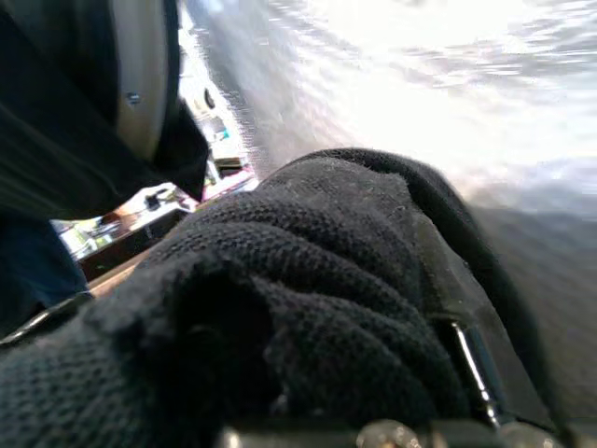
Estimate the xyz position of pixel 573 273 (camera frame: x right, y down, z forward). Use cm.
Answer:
(7.8, 1.6, 10.8)

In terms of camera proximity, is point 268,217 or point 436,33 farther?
point 436,33

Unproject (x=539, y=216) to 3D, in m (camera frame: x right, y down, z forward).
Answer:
(0.069, -0.001, 0.108)

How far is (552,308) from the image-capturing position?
0.383 ft

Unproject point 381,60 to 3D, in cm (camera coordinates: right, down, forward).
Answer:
(2.8, -5.5, 12.9)

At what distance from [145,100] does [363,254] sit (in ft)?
0.903

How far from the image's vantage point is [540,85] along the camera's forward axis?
0.094 meters

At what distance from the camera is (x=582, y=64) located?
0.086m

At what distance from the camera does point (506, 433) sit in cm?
6.5

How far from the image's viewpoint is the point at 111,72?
26.7cm

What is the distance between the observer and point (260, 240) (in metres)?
0.061

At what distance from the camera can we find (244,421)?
0.060m

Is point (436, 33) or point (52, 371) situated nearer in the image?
point (52, 371)

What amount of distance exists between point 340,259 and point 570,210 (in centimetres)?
7.8

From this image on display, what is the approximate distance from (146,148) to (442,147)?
0.254m

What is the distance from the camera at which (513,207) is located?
11.2 centimetres

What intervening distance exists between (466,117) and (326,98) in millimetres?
67

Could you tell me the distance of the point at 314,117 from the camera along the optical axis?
174mm

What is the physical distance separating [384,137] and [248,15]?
0.112 meters

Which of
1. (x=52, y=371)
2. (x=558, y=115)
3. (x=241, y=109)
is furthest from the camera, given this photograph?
(x=241, y=109)

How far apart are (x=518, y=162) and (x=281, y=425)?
0.094 metres

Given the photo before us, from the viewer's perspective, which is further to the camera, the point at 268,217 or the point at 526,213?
the point at 526,213

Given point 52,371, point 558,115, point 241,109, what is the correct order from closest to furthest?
point 52,371
point 558,115
point 241,109
